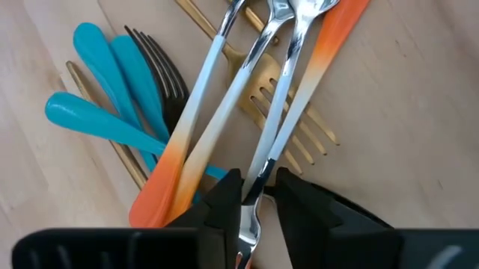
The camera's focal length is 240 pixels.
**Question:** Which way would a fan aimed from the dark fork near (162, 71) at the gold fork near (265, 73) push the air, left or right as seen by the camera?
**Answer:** right

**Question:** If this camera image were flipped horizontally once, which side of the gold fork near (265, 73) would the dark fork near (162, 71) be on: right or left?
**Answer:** right

